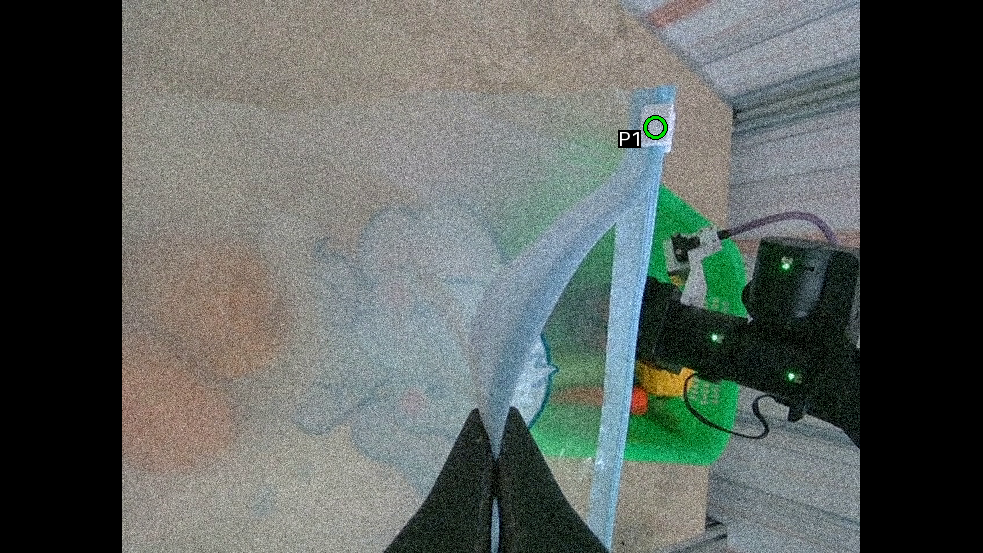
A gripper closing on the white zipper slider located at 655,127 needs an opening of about 0.011 meters.
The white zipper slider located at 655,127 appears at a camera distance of 0.148 meters.
